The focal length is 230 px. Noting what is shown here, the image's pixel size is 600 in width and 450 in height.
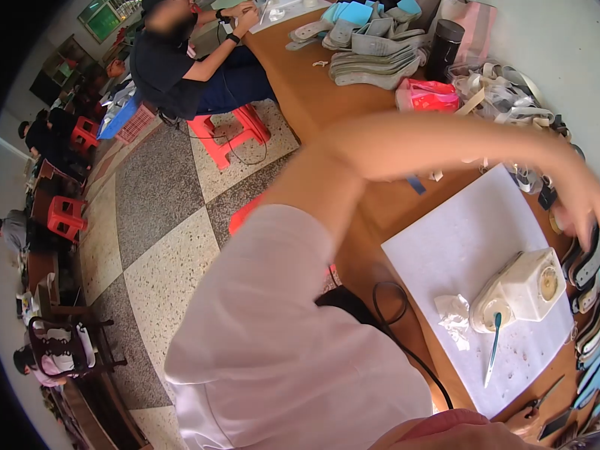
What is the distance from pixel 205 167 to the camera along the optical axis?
1.399 metres

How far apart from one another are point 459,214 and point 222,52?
922mm

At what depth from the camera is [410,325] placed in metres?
0.442

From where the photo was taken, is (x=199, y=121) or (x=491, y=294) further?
(x=199, y=121)

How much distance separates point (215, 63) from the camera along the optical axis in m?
0.663

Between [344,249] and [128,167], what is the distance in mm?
2033

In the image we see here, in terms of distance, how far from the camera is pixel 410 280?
1.202 feet

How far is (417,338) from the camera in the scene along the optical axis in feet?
1.391

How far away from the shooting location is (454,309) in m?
0.324

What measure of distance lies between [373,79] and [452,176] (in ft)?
0.933

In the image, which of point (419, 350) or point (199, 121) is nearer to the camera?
point (419, 350)

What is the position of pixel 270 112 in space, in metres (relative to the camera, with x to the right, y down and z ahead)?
(-0.211, -0.736, 1.382)

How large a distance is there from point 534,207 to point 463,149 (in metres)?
0.229

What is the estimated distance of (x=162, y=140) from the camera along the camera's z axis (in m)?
1.565

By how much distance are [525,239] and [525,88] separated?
39.5 centimetres

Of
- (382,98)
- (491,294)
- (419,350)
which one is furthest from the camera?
(382,98)

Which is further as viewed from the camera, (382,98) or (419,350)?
(382,98)

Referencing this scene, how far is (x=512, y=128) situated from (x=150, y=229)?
1889 mm

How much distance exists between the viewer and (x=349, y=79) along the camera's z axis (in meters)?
0.457

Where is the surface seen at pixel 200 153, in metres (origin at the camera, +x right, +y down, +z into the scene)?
(-0.704, -0.491, 1.447)

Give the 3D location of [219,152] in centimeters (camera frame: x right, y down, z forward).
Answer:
(-48.1, -42.3, 126.3)

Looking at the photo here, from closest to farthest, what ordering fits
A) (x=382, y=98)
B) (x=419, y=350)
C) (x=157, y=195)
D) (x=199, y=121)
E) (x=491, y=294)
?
(x=491, y=294) < (x=419, y=350) < (x=382, y=98) < (x=199, y=121) < (x=157, y=195)

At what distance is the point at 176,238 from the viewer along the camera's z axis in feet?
4.363
